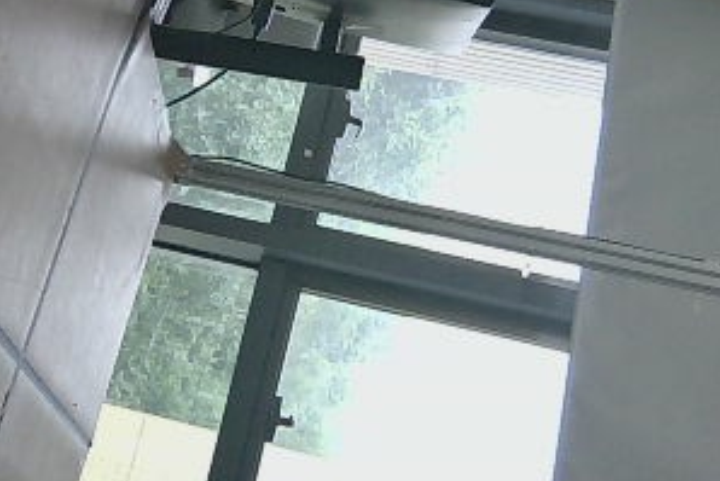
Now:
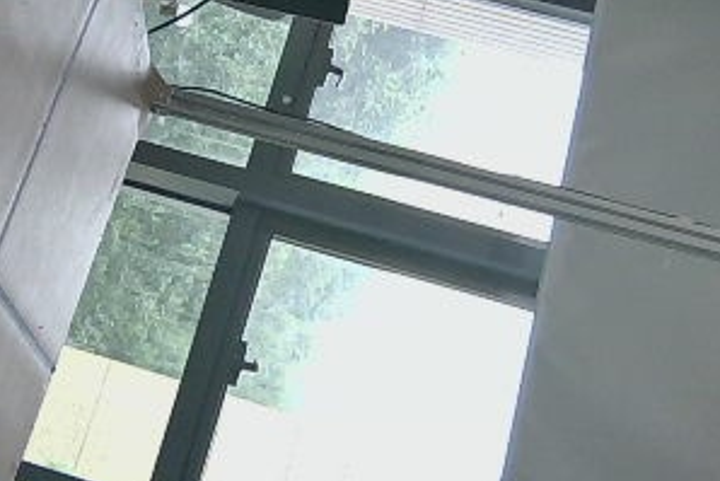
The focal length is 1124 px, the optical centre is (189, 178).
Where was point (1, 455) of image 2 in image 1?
out of view
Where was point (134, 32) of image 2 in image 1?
[153, 109]
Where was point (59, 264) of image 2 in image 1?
[90, 341]
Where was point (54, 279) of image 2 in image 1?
[87, 355]
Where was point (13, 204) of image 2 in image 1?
[43, 289]
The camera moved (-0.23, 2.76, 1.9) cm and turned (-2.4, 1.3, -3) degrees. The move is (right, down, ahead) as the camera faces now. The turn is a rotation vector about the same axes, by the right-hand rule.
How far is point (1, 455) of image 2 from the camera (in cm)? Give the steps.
In image 1: out of view, so can't triangulate
Estimated depth ≈ 123.3 cm
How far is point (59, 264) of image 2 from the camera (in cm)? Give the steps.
In image 1: (90, 341)
Lens distortion: small
Corrected for the turn = (90, 341) rotated by (2.4, -1.3, 3) degrees = (58, 287)
Parallax in y = 287 - 264 = 23 px
Pixels from centre = 287 - 178 = 109 px
Depth = (focal length × move down - pixels from centre × move ahead) / parallax = (1124 × 2.76 - 109 × 1.9) / 23 = (3102.24 - 207.1) / 23 = 2895.14 / 23 = 125.9 cm
